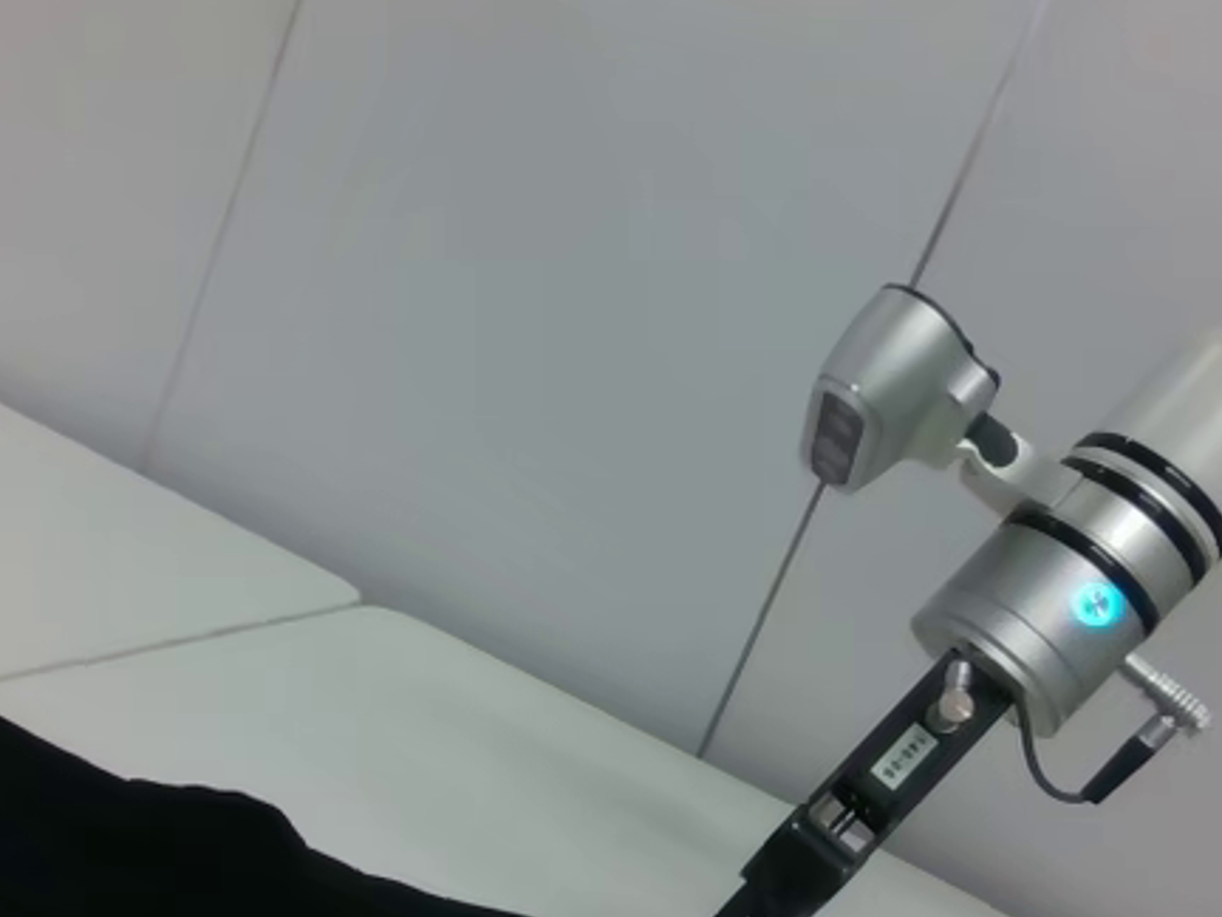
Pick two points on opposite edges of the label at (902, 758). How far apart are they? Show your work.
Actual size ≈ 2.0 cm
Edges: (881, 782), (927, 732)
Size in the image = √((927 − 881)² + (782 − 732)²) = 68 px
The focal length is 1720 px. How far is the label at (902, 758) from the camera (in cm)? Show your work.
Depth = focal length × actual size / size in the image = 1720 × 2.0 / 68 = 50.6 cm
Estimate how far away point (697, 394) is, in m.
0.88
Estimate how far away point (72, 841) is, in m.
0.53
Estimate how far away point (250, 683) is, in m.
0.74
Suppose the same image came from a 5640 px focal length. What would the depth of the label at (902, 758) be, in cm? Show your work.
Depth = focal length × actual size / size in the image = 5640 × 2.0 / 68 = 165.9 cm
